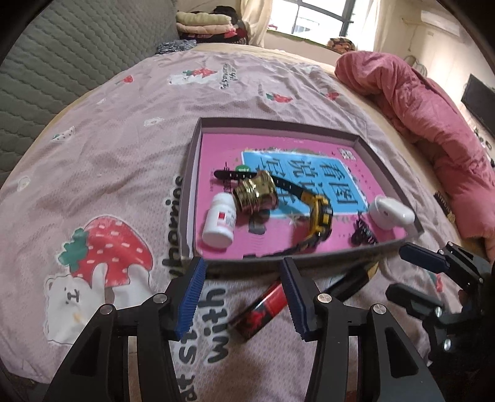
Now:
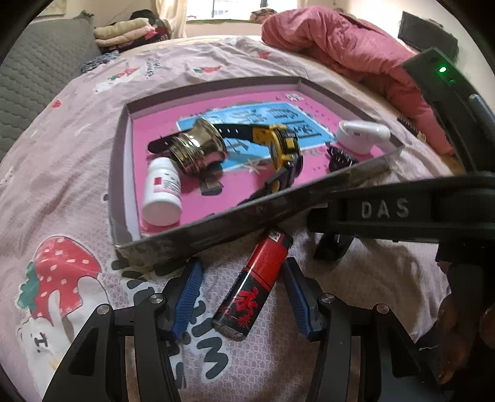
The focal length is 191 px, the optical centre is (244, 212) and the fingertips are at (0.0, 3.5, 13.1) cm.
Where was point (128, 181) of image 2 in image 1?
[192, 197]
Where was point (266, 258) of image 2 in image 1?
[278, 294]
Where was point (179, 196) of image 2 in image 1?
[234, 231]
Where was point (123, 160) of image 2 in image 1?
[191, 176]
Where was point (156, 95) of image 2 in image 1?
[229, 118]
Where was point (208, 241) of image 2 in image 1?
[244, 271]
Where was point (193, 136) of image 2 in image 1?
[256, 186]
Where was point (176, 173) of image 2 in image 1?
[235, 210]
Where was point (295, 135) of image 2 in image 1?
[332, 210]
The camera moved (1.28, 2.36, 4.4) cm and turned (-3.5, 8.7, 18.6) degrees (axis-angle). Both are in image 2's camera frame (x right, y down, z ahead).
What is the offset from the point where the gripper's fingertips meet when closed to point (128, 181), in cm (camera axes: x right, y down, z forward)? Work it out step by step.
Match in image 1: (192, 197)
Lens distortion: too large to triangulate
Estimated depth: about 14.1 cm
Right of the camera: about -9.9 cm
Down from the camera: about -2.6 cm
From the fingertips = (right, down, depth) - fingertips = (-9.9, -2.6, 14.1) - (0.0, 3.5, 13.1) = (-9.9, -6.1, 1.0) cm
Would closing now pinch that exact spot? no
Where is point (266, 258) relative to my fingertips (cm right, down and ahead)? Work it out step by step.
Match in image 1: (278, 294)
Lens distortion: too large to triangulate
Estimated depth: about 12.1 cm
Right of the camera = (x - centre x) * depth / focal length = (266 - 244) * 12.1 / 191 = 1.4 cm
Down from the camera = (y - centre y) * depth / focal length = (258 - 212) * 12.1 / 191 = 2.9 cm
From the fingertips = (right, down, depth) - fingertips = (1.4, 2.9, 12.1) - (0.0, 3.5, 13.1) = (1.4, -0.6, -1.0) cm
Would closing now pinch that exact spot? yes
